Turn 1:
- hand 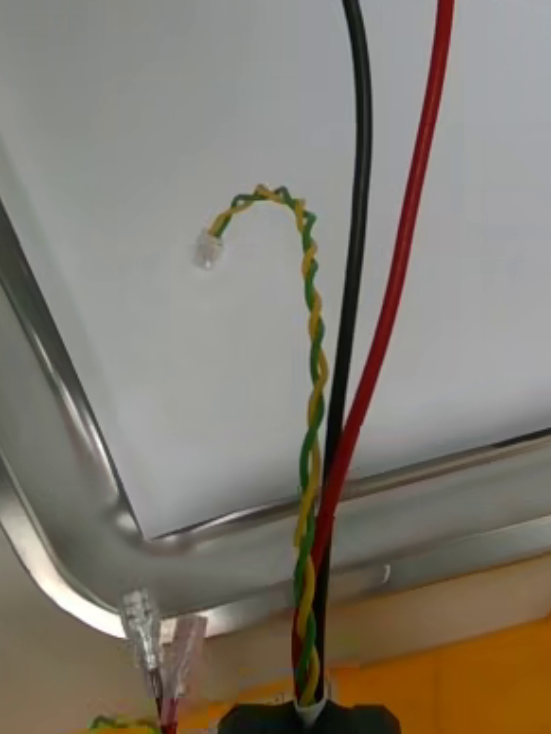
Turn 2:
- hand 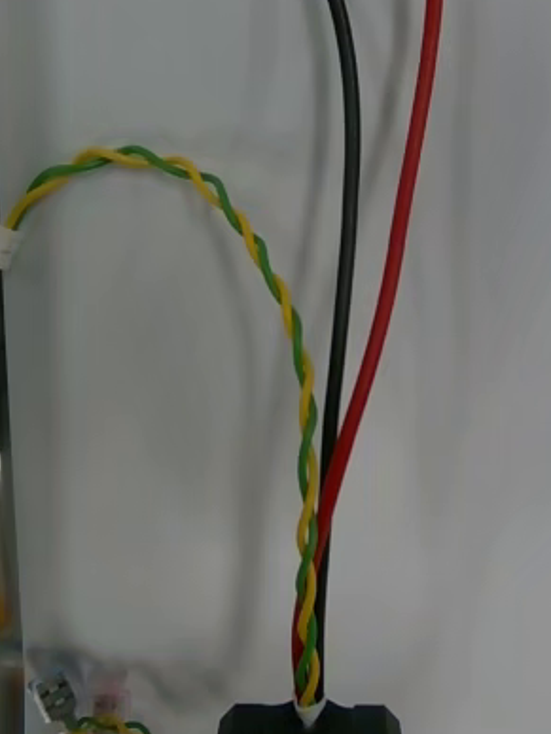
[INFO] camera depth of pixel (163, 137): 10.0 cm.
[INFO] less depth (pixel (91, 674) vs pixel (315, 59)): Pixel (315, 59).
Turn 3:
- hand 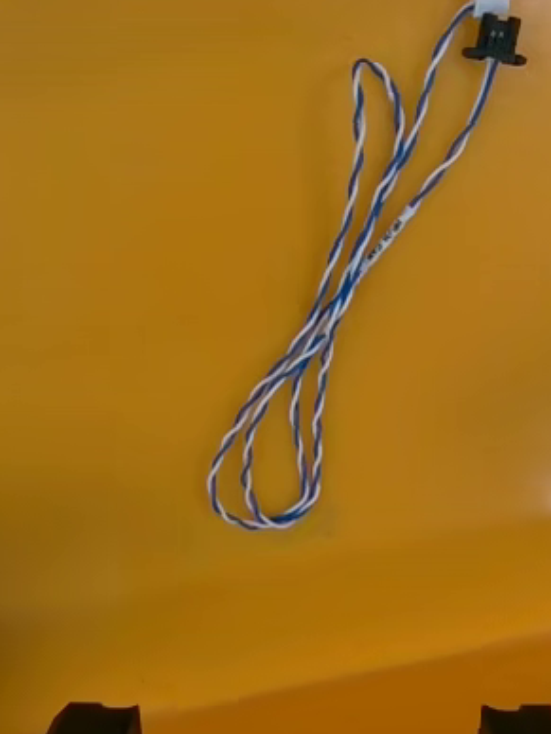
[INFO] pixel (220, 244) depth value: 19.3 cm.
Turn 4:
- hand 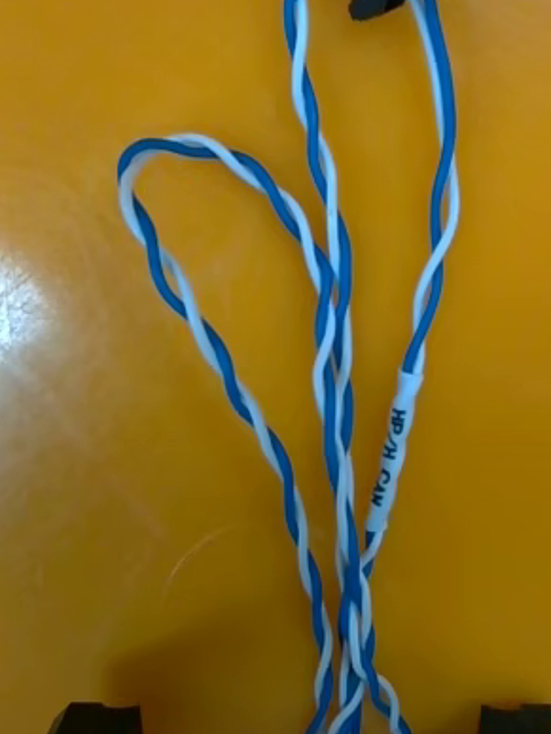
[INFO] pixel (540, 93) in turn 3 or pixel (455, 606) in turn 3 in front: Pixel (540, 93) in turn 3.
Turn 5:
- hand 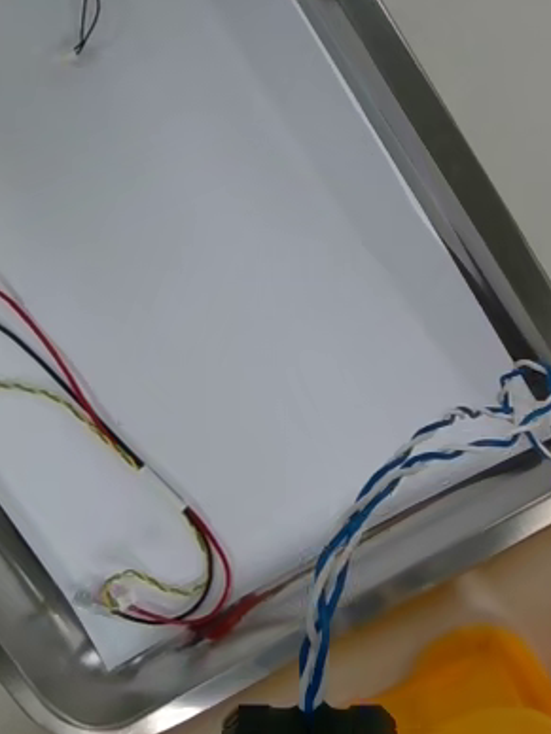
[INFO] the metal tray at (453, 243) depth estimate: 26.6 cm.
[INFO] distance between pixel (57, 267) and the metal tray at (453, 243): 15.0 cm.
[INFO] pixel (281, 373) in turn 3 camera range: 20.4 cm.
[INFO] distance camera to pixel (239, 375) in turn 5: 29.1 cm.
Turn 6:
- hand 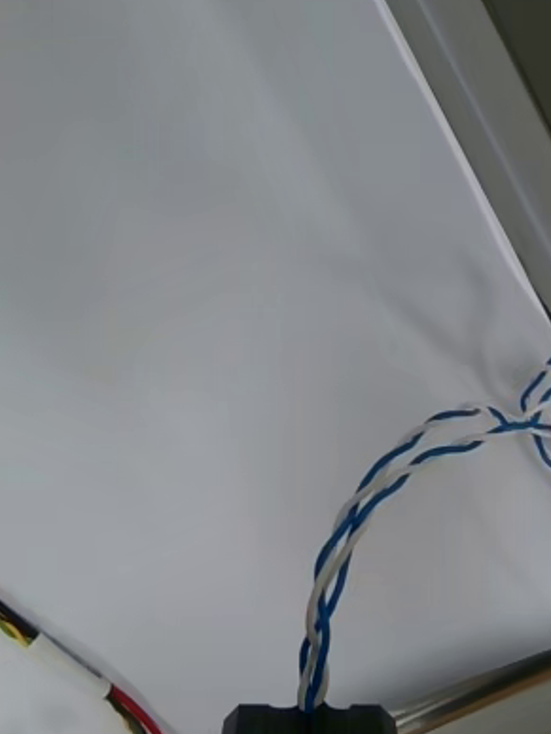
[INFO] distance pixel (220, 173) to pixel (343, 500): 7.9 cm.
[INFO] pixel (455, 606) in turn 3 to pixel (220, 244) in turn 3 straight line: 13.8 cm.
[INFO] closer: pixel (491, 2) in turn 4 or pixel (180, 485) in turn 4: Pixel (491, 2) in turn 4.
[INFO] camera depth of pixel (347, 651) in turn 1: 24.3 cm.
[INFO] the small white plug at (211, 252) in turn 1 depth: 20.4 cm.
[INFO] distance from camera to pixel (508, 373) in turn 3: 20.9 cm.
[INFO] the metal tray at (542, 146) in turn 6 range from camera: 12.0 cm.
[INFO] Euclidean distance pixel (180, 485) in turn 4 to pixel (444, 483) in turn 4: 3.3 cm.
